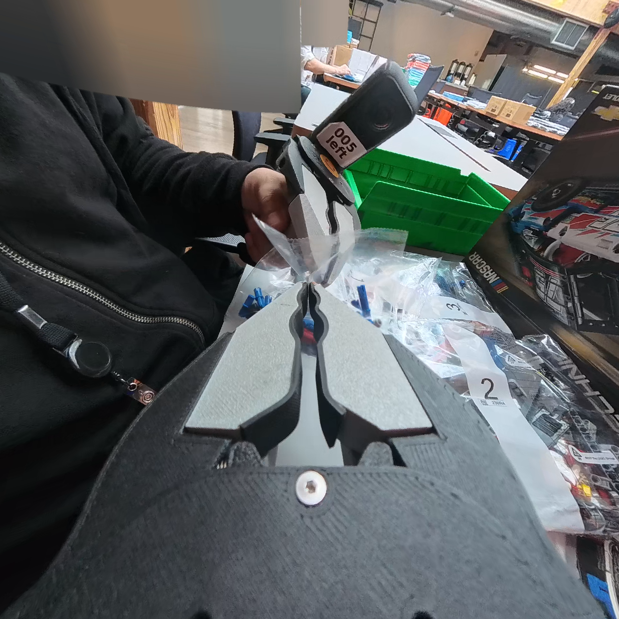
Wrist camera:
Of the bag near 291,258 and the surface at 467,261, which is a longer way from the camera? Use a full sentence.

As for the bag near 291,258 and the surface at 467,261, the farther away is the surface at 467,261.

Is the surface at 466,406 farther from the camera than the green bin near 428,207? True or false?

false

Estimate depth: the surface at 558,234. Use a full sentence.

The distance between the lens and the surface at 558,234 is 33.2 cm.

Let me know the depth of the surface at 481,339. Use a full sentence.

The camera's distance to the surface at 481,339 comes out to 29.8 cm.

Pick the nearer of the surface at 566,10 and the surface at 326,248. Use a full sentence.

Of the surface at 326,248 and the surface at 566,10, the one nearer the lens is the surface at 326,248.

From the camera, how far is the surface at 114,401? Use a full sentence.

The camera is separated from the surface at 114,401 by 19.3 cm.

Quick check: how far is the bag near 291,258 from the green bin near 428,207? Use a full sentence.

A straight line from the bag near 291,258 to the green bin near 428,207 would be 37.8 cm long.

